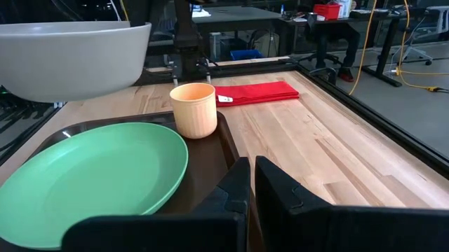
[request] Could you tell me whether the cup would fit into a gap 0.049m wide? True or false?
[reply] false
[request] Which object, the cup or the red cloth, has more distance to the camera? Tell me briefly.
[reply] My answer is the red cloth.
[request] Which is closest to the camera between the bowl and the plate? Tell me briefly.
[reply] That's the bowl.
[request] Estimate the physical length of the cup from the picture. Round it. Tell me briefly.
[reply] Somewhere around 0.11m.
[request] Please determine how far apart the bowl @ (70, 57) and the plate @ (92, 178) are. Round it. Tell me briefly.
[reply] Around 0.24m.
